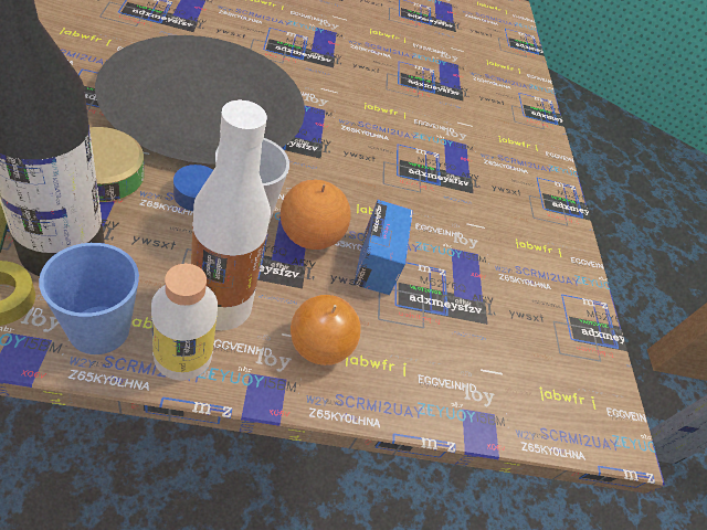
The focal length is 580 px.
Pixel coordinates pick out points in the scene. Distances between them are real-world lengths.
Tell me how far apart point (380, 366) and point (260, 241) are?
0.185 meters

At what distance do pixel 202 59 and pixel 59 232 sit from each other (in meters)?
0.386

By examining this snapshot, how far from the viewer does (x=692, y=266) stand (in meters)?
2.165

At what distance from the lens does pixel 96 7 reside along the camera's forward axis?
0.810 meters

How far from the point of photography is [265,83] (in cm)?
78.1

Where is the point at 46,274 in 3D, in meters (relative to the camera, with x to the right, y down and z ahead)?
(-0.240, 0.007, 0.455)

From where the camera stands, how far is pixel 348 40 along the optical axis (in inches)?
36.19

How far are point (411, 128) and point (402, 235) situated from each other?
0.884 feet

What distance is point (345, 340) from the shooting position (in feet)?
1.689

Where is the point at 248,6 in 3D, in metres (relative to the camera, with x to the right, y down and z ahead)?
(-0.165, -0.406, 0.908)

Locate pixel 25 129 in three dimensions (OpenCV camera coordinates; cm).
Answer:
(-22.9, -9.4, 40.5)

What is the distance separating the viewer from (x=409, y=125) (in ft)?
2.691

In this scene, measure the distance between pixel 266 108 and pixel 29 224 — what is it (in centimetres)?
36.0

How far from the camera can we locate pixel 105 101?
0.674 metres

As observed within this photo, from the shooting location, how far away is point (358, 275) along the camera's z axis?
606 mm

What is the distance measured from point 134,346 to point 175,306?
10.8 cm

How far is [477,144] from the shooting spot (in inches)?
32.79

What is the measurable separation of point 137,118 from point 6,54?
1.007 ft
